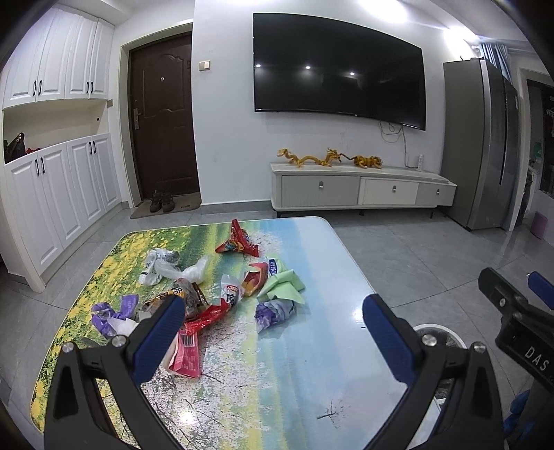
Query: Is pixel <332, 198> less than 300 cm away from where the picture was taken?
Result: Yes
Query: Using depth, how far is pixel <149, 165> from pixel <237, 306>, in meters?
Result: Roughly 2.455 m
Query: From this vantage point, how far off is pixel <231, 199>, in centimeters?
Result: Roughly 176.3 cm
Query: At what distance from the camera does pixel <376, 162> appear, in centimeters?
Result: Roughly 151.6 cm
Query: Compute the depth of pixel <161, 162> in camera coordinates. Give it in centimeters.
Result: Roughly 209.4 cm
